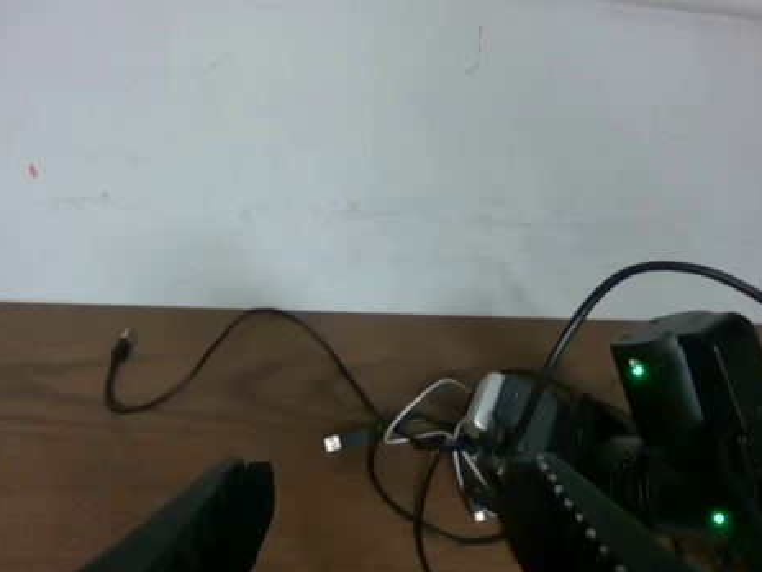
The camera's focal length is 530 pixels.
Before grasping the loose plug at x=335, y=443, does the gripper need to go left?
yep
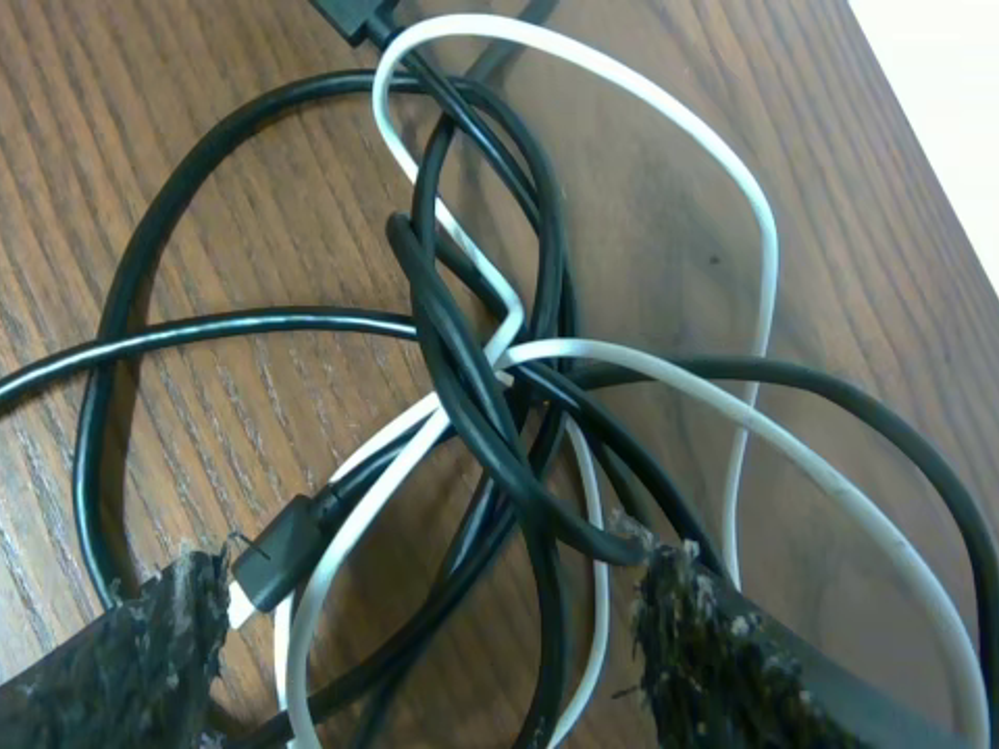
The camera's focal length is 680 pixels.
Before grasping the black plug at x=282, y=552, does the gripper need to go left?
yep
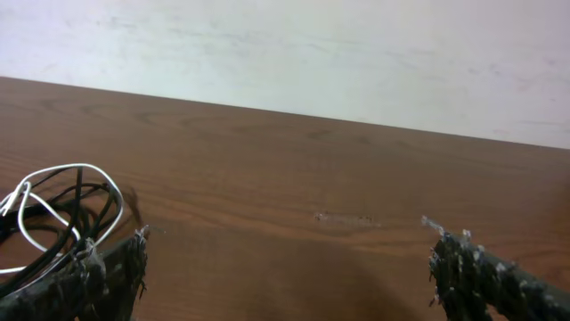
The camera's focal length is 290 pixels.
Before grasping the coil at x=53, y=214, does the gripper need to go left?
yep
